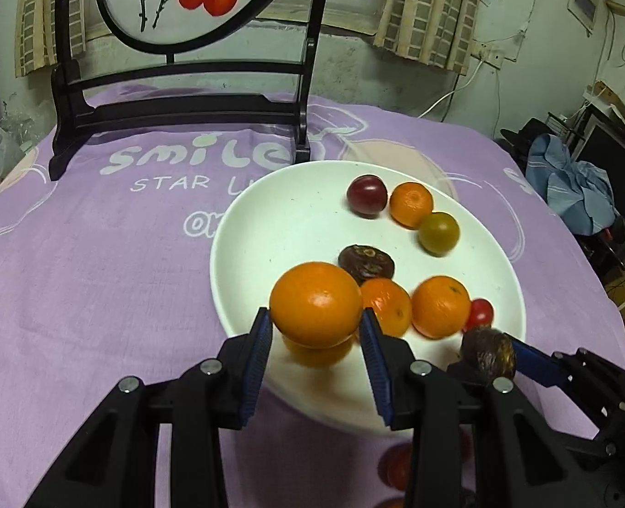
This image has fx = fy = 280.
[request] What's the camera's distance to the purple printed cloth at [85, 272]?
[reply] 17.5cm or so.
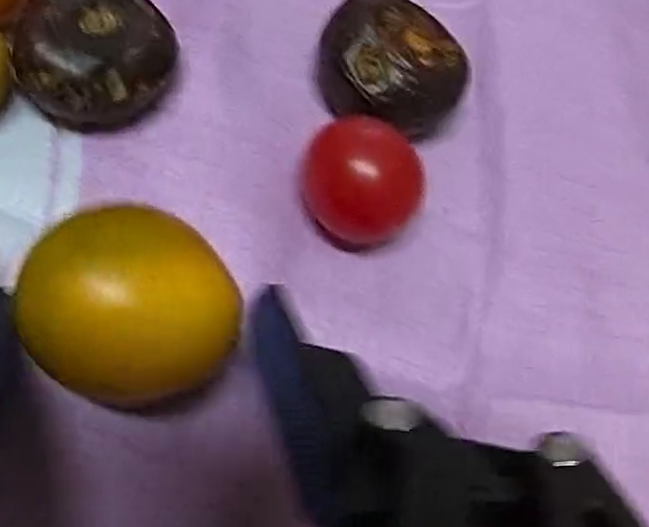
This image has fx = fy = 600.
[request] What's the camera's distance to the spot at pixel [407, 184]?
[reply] 13.6cm or so.
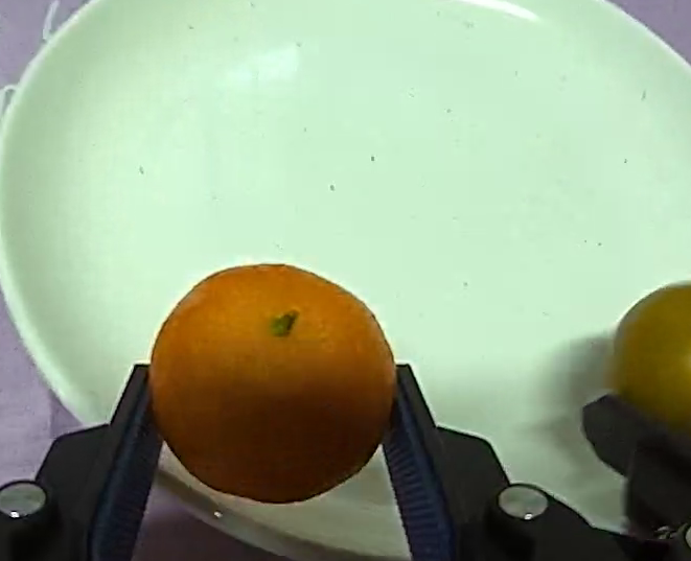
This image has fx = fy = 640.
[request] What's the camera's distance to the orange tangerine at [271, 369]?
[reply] 10.0cm or so.
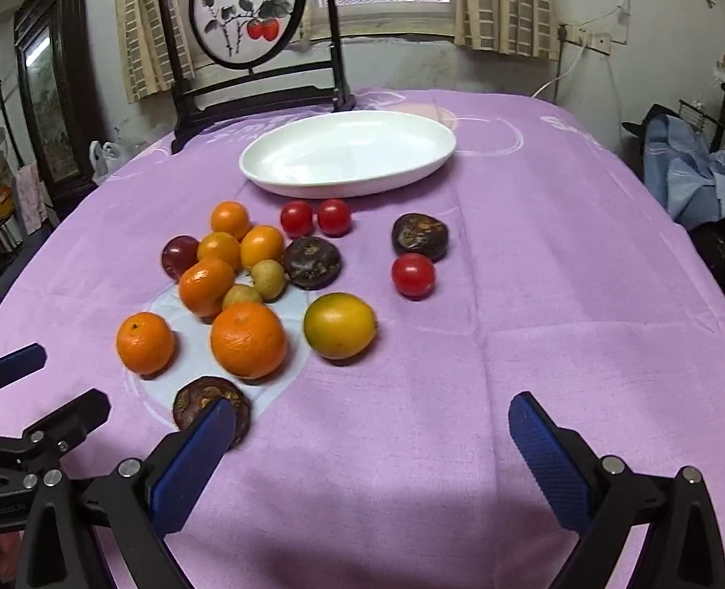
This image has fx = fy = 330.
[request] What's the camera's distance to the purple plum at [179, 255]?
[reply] 24.0cm or so.
